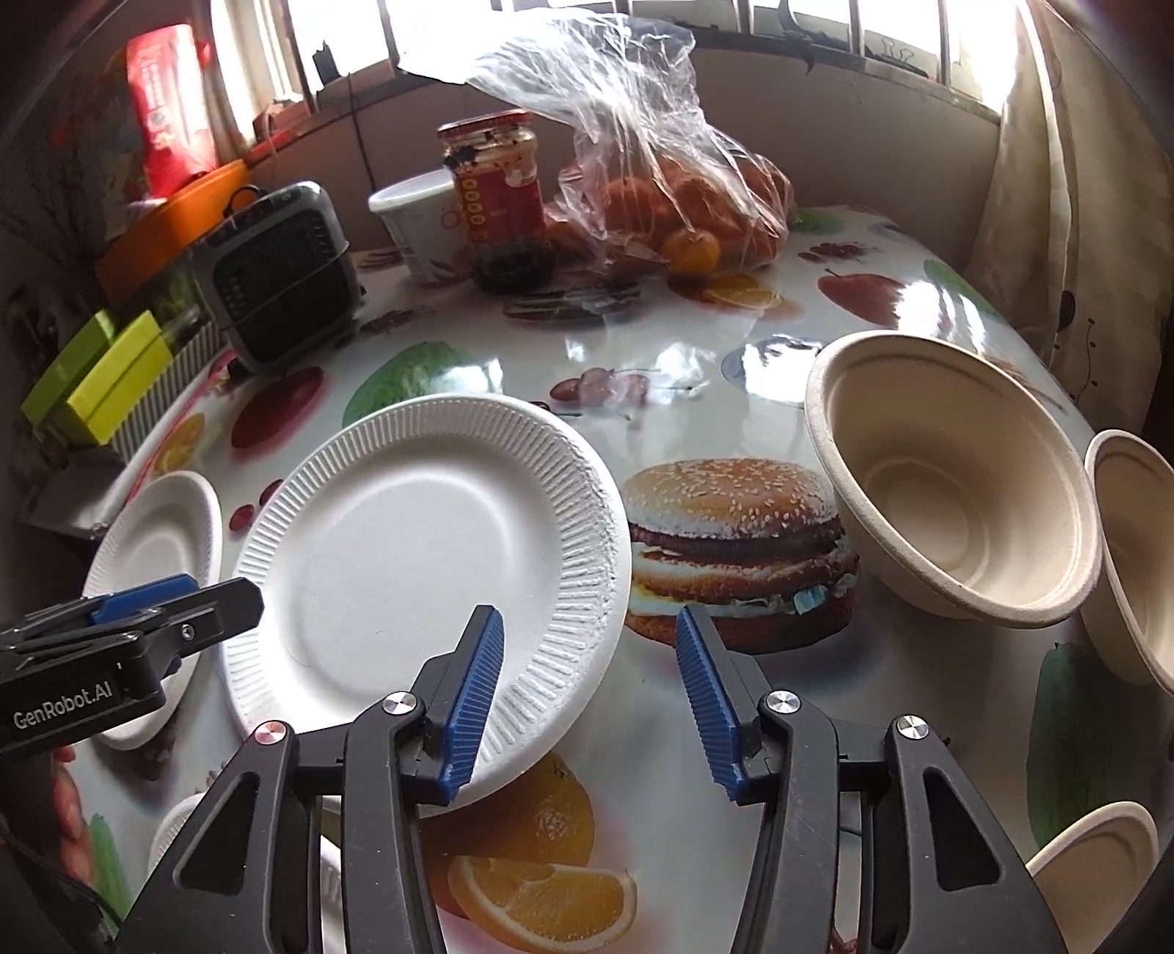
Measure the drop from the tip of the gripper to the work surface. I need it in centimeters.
1.7 cm
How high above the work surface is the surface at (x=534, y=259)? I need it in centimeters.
2.0 cm
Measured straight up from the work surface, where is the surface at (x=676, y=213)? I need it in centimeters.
4.7 cm
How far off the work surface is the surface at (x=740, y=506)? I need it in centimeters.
0.0 cm
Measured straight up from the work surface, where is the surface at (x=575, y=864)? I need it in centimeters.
0.0 cm
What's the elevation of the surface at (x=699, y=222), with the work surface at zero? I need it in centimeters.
4.1 cm
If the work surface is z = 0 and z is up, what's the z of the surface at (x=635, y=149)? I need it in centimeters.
9.0 cm
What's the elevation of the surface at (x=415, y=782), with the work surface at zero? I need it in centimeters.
6.8 cm
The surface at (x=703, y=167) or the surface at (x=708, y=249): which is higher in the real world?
The surface at (x=703, y=167)
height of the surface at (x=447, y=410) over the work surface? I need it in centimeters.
2.2 cm
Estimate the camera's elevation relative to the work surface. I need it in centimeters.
14.1 cm
